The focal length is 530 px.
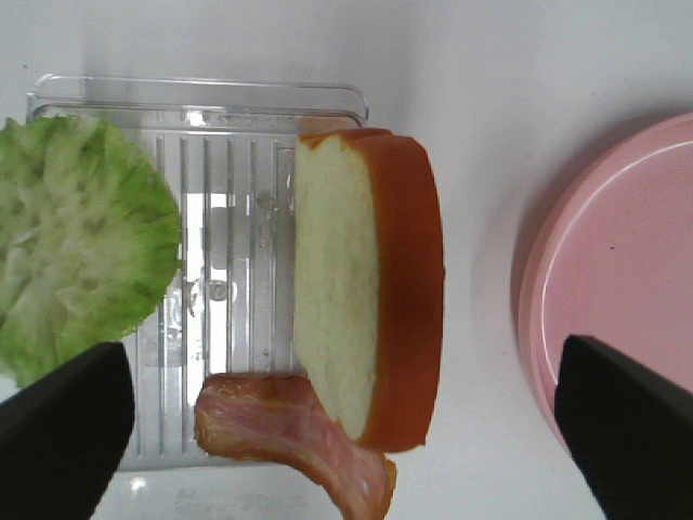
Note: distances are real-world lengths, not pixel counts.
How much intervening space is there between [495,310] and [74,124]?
0.223 meters

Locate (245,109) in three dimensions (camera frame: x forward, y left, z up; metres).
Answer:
(0.251, 0.047, 0.059)

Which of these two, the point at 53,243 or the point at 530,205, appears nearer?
the point at 53,243

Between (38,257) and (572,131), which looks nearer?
(38,257)

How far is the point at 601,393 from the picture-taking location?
0.104 metres

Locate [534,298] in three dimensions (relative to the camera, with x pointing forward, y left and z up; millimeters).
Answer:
(266, -94, -31)

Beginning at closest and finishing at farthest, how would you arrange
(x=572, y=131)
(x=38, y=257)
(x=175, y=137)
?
(x=38, y=257) < (x=175, y=137) < (x=572, y=131)

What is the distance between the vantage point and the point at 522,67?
0.281 m

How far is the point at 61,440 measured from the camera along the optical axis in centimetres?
9.2

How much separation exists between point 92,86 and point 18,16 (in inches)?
2.86

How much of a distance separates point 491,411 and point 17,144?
260mm

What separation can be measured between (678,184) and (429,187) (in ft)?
0.697

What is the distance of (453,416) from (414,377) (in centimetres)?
16.9

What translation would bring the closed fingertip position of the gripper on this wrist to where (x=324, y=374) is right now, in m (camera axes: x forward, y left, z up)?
(0.076, 0.007, -0.019)

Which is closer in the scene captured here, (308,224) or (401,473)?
(308,224)

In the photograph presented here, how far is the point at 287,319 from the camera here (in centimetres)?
27.8

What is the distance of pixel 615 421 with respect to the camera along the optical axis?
0.100m

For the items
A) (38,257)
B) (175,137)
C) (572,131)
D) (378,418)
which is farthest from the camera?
(572,131)

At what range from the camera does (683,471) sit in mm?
81

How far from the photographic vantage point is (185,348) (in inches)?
10.76

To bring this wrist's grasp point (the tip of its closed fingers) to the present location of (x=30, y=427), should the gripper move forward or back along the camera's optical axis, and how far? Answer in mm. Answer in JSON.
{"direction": "back", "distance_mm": 37}

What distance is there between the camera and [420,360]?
0.142 m

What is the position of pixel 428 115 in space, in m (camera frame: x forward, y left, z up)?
(0.277, -0.043, 0.063)

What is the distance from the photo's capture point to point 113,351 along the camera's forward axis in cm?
11.1

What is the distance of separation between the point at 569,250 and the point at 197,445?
0.220 metres

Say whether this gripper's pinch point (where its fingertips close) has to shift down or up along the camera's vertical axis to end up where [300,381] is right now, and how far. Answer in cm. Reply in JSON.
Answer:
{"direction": "down", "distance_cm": 4.4}

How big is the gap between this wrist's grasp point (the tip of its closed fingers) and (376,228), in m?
0.042
